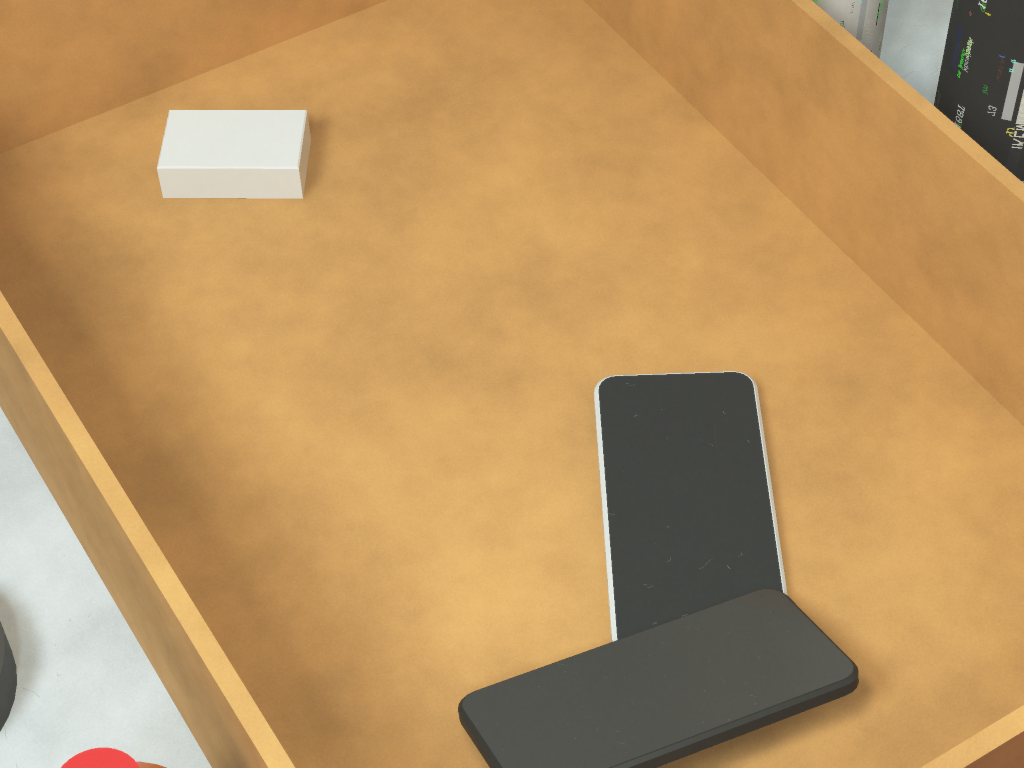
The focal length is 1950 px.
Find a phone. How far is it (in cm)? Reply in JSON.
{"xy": [662, 690], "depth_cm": 76.9}
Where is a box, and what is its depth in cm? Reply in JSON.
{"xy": [234, 154], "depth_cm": 99.1}
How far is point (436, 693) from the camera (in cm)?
80.8
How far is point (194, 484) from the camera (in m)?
0.882
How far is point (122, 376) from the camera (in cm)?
92.5
